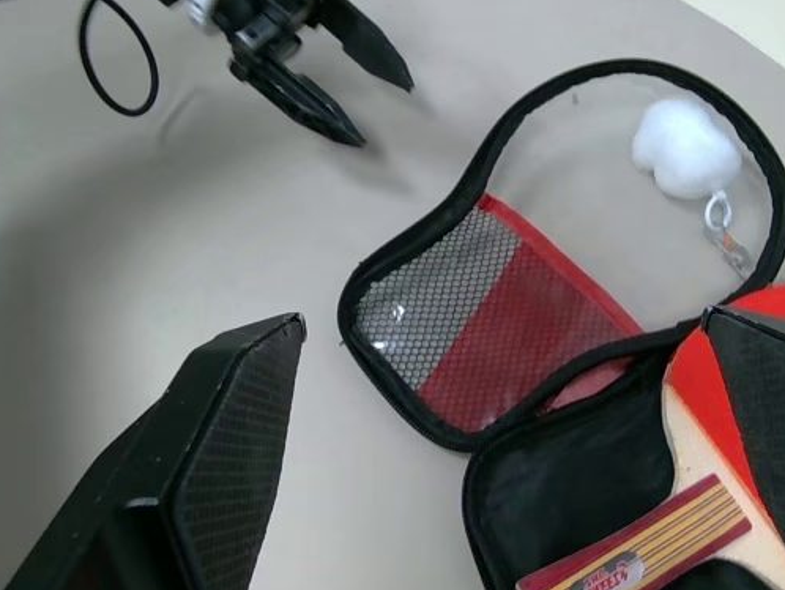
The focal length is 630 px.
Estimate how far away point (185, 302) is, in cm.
34.1
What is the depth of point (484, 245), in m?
0.347
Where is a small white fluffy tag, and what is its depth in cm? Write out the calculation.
Pixel: (678, 144)
Edges: (645, 112), (722, 189)
Size in pixels = √((722 - 645)² + (189 - 112)²) = 109 px
Actual size ≈ 6.5 cm
Distance = focal length × actual size / size in pixels = 630 × 6.5 / 109 = 37.6 cm
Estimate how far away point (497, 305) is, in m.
0.330
